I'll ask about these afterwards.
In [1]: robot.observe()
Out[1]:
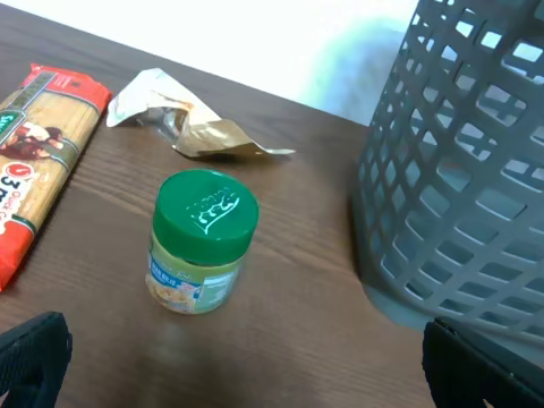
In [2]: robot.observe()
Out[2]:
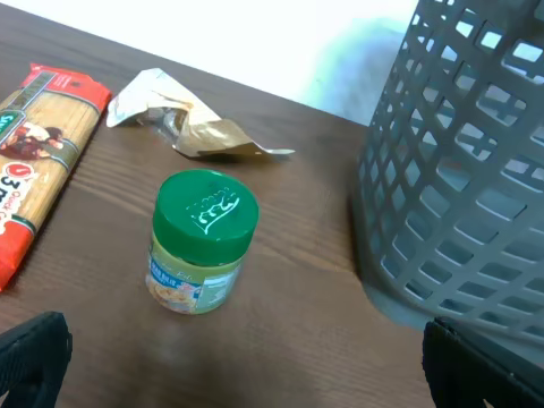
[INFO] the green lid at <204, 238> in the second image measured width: 0.060 m.
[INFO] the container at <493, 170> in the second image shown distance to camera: 0.201 m.
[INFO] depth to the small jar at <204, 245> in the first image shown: 0.211 m.
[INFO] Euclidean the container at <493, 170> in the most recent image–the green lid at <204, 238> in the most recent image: 0.165 m.
